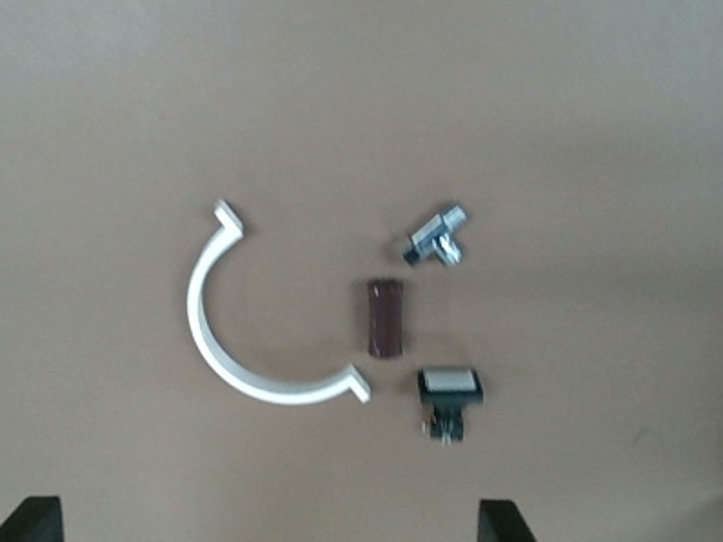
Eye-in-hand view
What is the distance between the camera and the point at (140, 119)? About 21.1 inches.
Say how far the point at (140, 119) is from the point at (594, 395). About 17.4 inches.
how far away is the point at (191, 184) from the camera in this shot About 21.7 inches.
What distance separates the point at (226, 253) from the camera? About 22.4 inches.
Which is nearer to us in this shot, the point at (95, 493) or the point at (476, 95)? The point at (476, 95).
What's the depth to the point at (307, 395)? About 23.4 inches.
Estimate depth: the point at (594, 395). About 24.3 inches.
